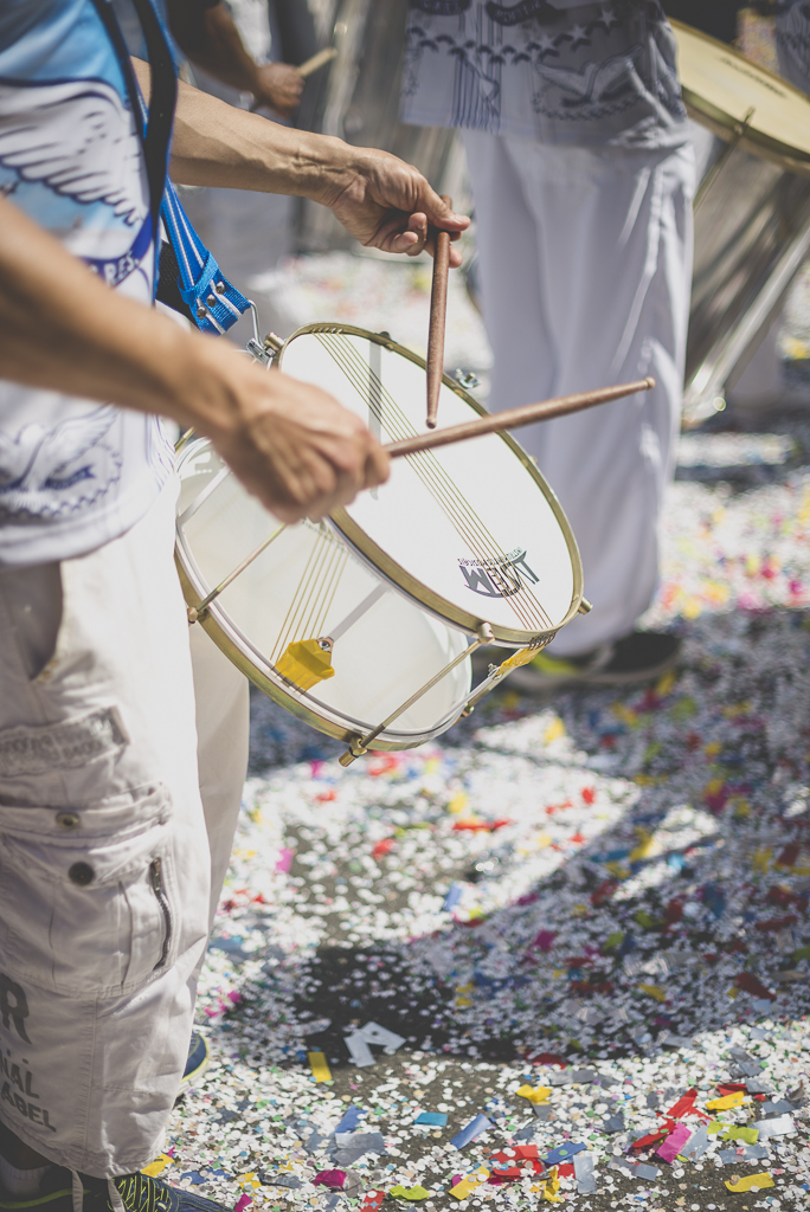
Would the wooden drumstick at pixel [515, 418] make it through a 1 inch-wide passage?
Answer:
Yes
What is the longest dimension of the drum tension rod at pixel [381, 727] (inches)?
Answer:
It's 6.6 inches long.
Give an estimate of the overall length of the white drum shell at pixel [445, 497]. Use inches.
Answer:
Estimated 12.9 inches.
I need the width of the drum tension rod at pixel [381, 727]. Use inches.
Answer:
The drum tension rod at pixel [381, 727]: about 0.3 inches.
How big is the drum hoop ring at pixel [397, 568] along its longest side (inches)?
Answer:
That's around 11.1 inches.
